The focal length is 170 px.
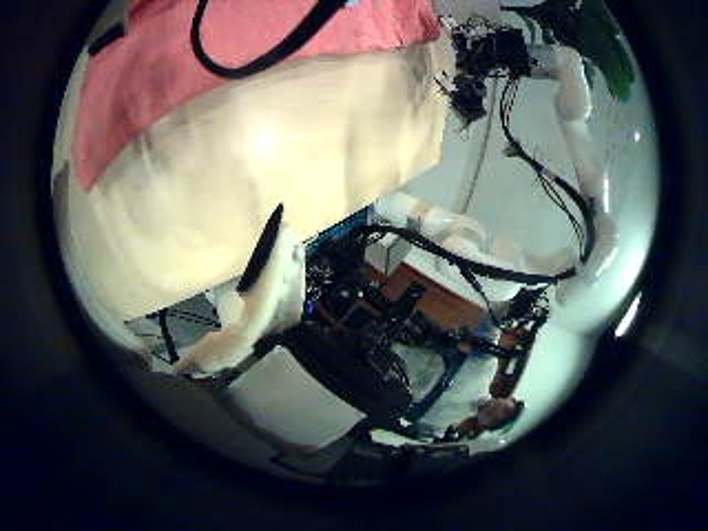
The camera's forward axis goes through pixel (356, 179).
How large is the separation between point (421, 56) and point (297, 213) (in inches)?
19.34

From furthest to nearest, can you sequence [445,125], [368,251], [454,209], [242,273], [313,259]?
[368,251] > [454,209] > [445,125] > [313,259] > [242,273]

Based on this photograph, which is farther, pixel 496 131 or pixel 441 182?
pixel 441 182

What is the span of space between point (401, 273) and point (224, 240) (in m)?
1.73

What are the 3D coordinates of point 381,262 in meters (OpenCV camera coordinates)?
(0.208, 0.690, 1.299)

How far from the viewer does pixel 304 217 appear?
0.928 feet

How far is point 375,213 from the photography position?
1.688ft

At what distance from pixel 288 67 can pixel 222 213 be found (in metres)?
0.21

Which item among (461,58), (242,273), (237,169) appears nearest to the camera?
(237,169)

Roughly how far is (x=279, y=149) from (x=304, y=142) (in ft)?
0.12

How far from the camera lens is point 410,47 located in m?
0.33

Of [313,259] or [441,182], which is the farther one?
[441,182]

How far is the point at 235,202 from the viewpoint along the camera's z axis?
7.43 inches

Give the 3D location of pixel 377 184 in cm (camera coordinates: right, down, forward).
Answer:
(5.1, 1.3, 41.2)

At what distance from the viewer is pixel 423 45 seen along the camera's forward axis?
0.36 metres

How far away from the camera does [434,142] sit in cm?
61.3

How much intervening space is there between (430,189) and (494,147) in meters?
0.59

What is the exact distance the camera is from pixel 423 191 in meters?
1.33

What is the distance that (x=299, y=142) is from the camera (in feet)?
0.76

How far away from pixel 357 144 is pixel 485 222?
122.9cm

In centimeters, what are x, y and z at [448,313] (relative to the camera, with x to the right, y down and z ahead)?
(84.7, 124.2, 114.9)

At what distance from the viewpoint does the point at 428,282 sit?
1.41m

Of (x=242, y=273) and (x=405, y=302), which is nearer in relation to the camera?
(x=242, y=273)
